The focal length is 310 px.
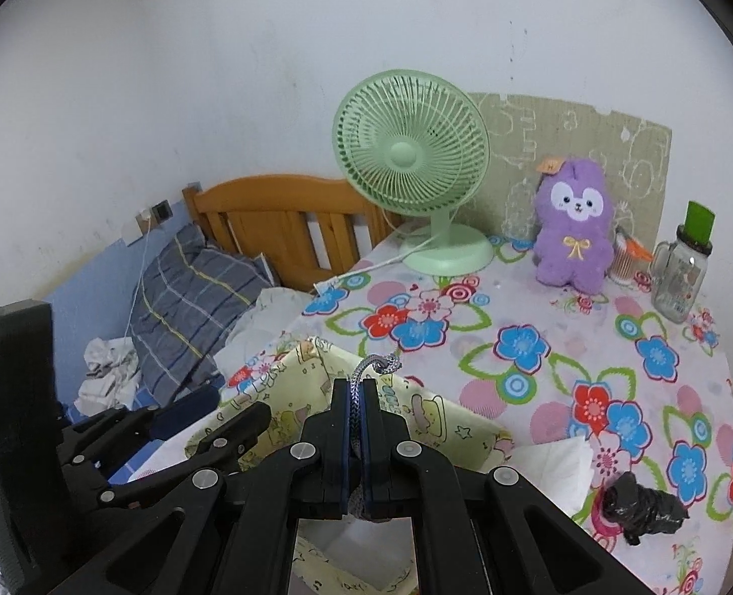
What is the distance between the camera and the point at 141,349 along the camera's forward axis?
2.624 feet

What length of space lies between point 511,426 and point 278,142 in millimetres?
824

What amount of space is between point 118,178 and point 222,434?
129.3 centimetres

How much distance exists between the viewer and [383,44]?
45.7 centimetres

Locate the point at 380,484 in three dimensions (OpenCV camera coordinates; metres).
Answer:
(0.004, 0.047, 0.068)

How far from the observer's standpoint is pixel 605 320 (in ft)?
1.161

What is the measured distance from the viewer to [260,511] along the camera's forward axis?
0.051 metres

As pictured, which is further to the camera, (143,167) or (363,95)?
(143,167)

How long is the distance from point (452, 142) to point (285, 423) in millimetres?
367

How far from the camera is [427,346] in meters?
0.385

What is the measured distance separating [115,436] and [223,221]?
1.124 meters

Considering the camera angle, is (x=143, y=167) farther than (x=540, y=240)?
Yes

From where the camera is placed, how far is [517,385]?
0.311 metres

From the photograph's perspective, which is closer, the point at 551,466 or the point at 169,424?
the point at 169,424

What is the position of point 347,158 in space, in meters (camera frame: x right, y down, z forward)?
(-0.026, -0.203, 0.420)

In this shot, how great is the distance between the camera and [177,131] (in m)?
0.949

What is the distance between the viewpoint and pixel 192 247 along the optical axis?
1077 mm
